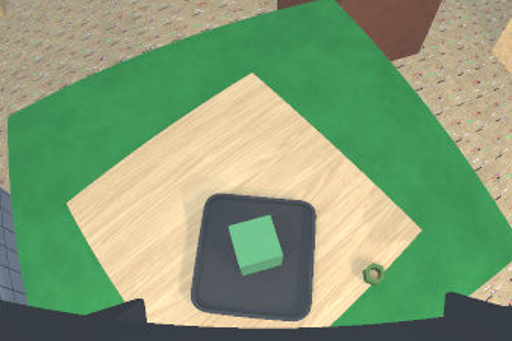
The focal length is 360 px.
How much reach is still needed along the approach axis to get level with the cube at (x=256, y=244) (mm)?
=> Approximately 303 mm.
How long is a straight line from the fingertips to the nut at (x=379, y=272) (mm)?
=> Approximately 371 mm.
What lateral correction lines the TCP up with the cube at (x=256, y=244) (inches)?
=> 1.7 in to the left.
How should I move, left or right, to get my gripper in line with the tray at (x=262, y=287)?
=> Left.
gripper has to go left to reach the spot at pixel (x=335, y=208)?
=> No.
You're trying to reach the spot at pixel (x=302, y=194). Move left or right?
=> Right.
